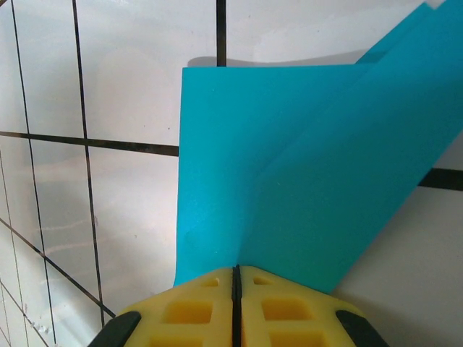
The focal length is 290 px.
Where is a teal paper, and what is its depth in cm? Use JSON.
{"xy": [301, 158], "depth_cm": 7.3}
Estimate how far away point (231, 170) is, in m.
0.088
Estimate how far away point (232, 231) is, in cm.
9.1
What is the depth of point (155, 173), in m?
0.118
